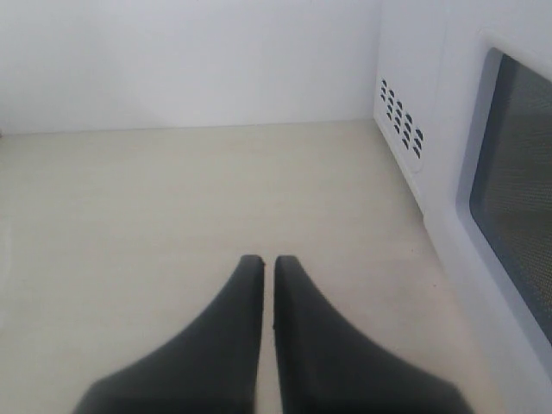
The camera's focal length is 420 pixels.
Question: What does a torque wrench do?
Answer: It tightens a bolt or nut to a chosen torque.

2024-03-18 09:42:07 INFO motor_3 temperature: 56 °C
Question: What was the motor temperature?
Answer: 56 °C

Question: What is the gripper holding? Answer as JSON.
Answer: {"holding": null}

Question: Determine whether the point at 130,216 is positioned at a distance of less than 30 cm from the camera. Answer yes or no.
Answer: no

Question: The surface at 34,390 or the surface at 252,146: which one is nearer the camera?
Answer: surface at 34,390

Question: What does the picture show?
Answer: A dark two-fingered gripper is over a bare, pale beige surface, with a white wall behind and a white panel with vent slots and a dark window on the right.

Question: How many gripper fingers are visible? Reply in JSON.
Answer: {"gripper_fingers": 2}

